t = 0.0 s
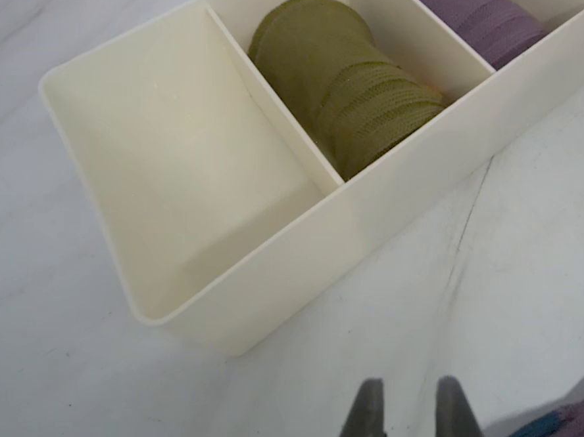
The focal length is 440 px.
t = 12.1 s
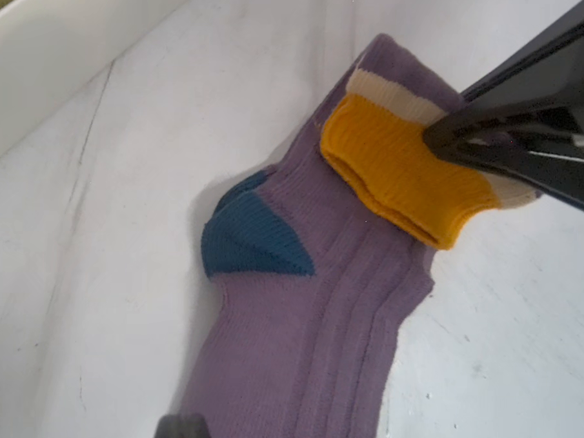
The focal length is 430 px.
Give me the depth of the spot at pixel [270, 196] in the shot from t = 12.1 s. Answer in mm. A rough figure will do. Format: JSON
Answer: {"answer_mm": 198}
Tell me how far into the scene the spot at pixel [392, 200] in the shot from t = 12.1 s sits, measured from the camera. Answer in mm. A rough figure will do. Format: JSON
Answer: {"answer_mm": 209}
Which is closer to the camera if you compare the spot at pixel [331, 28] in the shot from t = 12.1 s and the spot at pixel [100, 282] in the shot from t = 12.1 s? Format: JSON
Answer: {"answer": "spot at pixel [100, 282] in the shot from t = 12.1 s"}
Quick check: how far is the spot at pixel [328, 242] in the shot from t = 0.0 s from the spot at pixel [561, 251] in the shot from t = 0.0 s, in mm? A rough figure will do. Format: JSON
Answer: {"answer_mm": 112}
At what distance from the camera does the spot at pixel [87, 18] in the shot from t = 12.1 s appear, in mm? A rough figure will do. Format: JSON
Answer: {"answer_mm": 146}
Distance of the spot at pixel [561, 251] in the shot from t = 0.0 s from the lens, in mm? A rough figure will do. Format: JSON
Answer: {"answer_mm": 188}
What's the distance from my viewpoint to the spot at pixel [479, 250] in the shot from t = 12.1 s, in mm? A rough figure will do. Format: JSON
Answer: {"answer_mm": 252}
